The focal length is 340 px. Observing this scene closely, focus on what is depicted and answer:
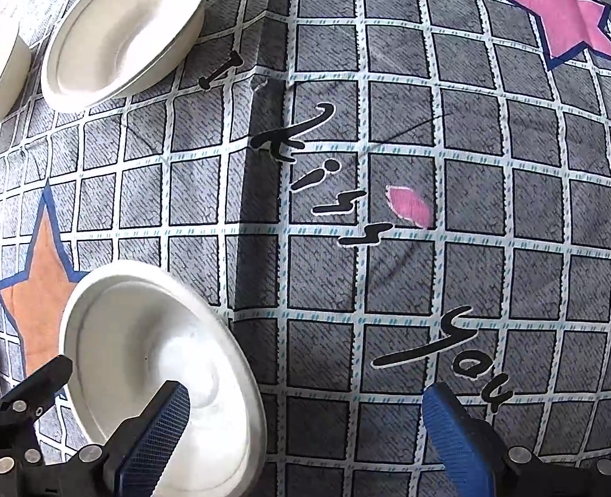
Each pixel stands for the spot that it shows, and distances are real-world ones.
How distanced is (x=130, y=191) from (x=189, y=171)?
6.2 cm

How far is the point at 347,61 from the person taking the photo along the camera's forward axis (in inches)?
9.37

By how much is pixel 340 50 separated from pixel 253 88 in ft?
0.251

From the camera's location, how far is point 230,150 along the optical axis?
24.1 cm

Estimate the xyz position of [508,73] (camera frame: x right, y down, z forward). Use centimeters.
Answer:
(16.6, -15.3, 21.7)

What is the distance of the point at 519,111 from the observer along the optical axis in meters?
0.216

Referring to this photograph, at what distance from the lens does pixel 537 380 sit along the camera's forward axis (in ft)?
0.678

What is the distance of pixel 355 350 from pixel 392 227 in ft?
0.303

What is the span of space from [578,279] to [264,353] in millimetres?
259

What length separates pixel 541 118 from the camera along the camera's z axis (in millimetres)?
213

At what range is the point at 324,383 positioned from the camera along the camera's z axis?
0.772 ft

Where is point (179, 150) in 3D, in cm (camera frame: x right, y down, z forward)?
(-10.1, -8.1, 25.2)

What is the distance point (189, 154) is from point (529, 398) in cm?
33.5

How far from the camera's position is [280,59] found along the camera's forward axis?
24.2cm

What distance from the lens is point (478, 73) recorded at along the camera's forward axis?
221 mm

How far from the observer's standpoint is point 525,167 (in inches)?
8.43

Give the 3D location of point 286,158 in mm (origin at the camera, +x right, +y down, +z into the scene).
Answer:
(-14, -66, 242)

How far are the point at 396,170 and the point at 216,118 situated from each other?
14.2 centimetres
